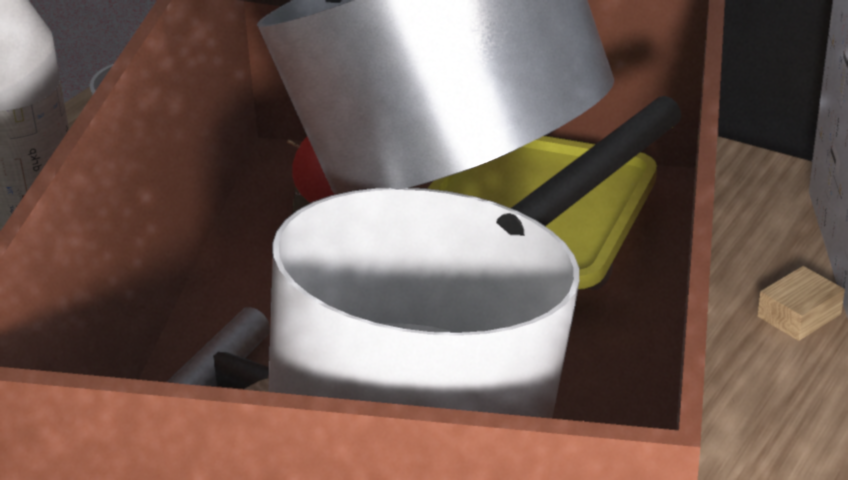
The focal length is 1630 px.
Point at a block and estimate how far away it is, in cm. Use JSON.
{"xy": [800, 303], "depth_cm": 117.6}
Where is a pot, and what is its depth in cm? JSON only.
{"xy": [437, 288], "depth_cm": 100.1}
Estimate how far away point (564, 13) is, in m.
0.97
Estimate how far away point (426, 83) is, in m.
0.94
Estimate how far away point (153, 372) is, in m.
1.16
